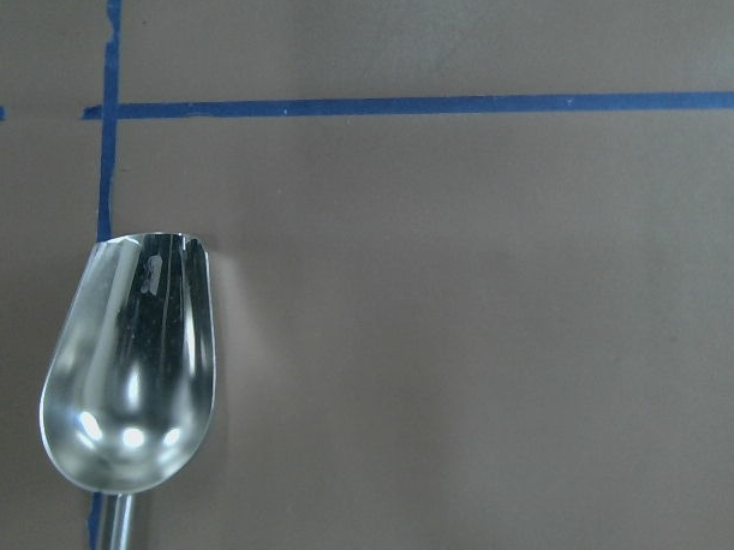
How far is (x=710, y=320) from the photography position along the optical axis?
1.042 feet

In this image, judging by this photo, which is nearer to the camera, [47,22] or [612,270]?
[612,270]

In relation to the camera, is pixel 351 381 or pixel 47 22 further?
pixel 47 22

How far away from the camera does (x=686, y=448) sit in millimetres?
316

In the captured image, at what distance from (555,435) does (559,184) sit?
5.77 inches

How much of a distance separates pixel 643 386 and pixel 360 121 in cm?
22.7

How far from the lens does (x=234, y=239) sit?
342mm

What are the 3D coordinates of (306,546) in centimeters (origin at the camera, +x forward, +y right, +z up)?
(33.2, -3.6, -16.3)

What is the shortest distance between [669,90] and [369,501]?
0.980 ft

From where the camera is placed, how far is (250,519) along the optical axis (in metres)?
0.34

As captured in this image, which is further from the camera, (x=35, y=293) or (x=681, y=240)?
(x=35, y=293)

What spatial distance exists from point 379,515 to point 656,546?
0.521ft

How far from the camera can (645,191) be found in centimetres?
32.3

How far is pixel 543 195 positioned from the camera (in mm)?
328

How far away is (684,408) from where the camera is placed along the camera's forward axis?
31.7cm

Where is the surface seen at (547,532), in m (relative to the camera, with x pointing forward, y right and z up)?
(0.321, 0.104, -0.149)

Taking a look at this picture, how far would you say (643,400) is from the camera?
0.32m

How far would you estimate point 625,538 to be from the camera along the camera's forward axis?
317 millimetres

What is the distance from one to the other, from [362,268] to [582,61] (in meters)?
0.18

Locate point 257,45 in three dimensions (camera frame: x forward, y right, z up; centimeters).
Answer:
(34.6, -6.8, 14.3)

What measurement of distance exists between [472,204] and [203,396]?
19.8cm
